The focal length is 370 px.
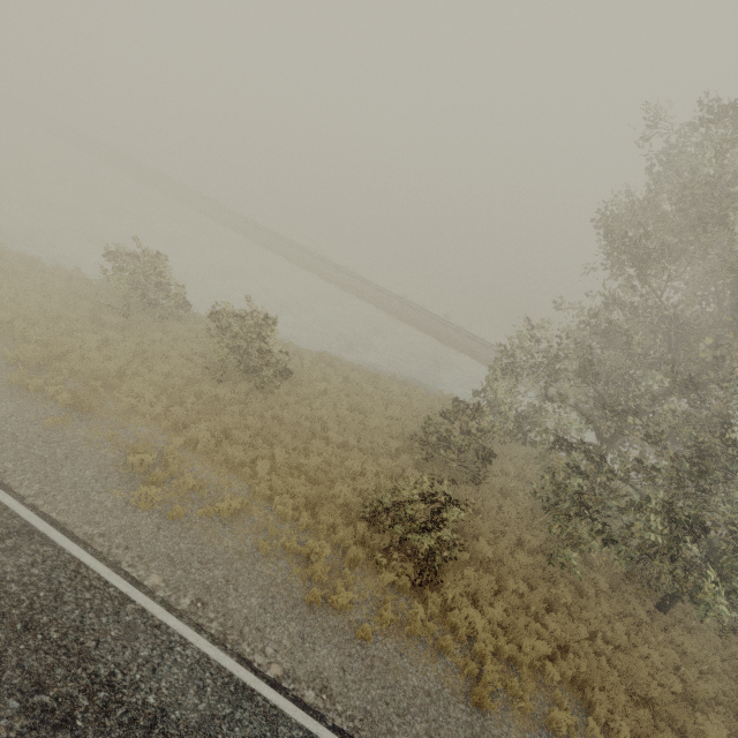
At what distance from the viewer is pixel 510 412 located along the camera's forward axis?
14.9m

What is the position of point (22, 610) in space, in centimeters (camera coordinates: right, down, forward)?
(-573, 399, 610)

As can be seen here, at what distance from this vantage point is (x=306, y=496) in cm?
1095

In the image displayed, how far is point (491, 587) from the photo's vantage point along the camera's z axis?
11.0 m

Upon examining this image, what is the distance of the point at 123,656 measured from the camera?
6.12 metres

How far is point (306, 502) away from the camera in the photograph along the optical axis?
1095 cm

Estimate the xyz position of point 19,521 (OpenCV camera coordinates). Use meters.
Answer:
(-6.85, 2.99, 7.23)

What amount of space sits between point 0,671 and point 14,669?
15 centimetres

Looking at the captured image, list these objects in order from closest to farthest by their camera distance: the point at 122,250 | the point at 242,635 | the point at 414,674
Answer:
the point at 242,635
the point at 414,674
the point at 122,250

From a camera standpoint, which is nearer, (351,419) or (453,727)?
(453,727)

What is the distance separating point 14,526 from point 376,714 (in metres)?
7.82

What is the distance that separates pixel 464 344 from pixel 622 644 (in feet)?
78.6

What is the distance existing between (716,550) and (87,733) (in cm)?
1632

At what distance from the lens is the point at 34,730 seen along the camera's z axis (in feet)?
16.6

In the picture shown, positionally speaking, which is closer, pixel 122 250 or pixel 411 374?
pixel 122 250

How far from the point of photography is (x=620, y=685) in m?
9.53

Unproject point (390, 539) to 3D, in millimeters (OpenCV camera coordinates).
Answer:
(595, 4746, 10297)

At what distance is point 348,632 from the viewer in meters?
8.08

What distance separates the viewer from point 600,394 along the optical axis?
13523 millimetres

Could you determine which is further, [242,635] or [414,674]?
[414,674]

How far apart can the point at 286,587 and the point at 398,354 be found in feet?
60.0

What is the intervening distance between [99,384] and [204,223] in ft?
98.7

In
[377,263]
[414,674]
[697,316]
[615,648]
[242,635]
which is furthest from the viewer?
[377,263]
